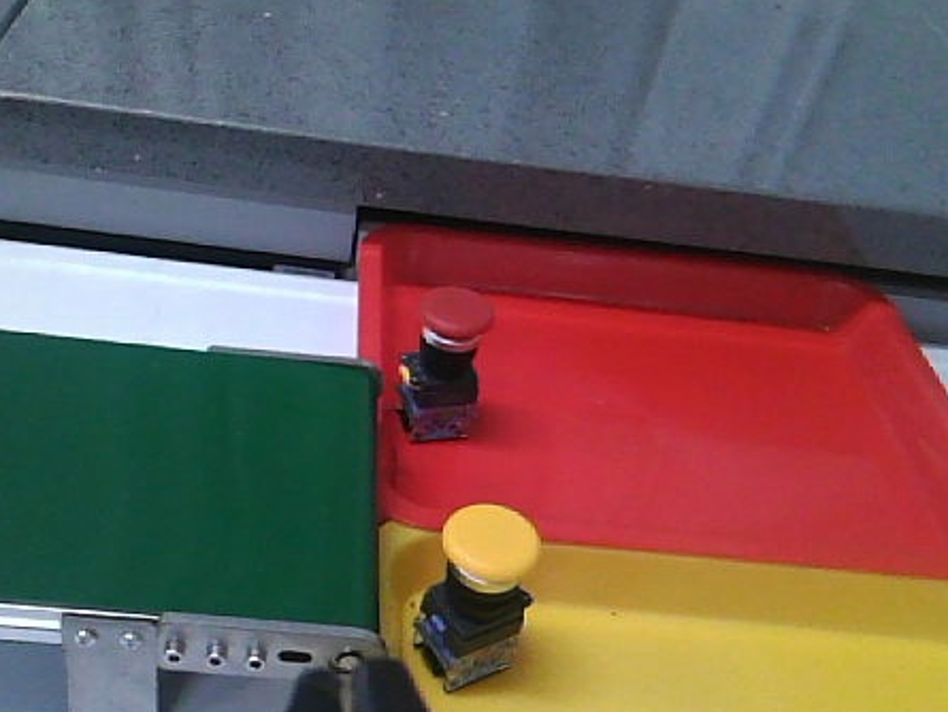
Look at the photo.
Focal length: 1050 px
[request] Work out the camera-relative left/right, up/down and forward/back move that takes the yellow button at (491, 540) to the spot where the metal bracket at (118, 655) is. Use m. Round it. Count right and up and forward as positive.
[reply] (-0.14, -0.04, -0.02)
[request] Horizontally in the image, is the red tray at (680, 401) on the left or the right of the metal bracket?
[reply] right
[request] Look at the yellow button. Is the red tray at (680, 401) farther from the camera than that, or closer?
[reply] farther
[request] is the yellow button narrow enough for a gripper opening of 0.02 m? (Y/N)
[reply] N
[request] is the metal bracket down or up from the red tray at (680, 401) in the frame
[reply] down
